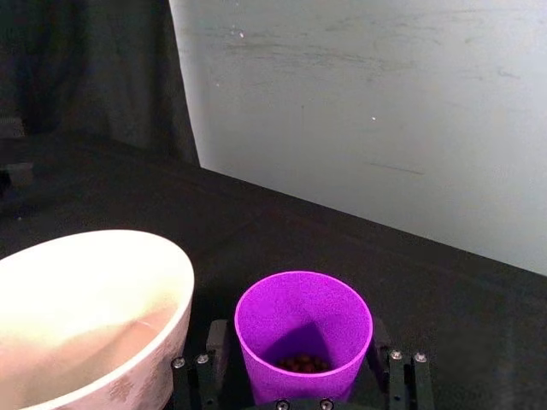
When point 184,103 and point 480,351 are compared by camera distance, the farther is point 184,103.
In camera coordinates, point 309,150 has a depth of 75.5 centimeters.
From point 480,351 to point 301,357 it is 15.4 centimeters.
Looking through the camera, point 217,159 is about 95.4 centimeters away.
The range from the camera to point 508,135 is 52.6 centimeters.
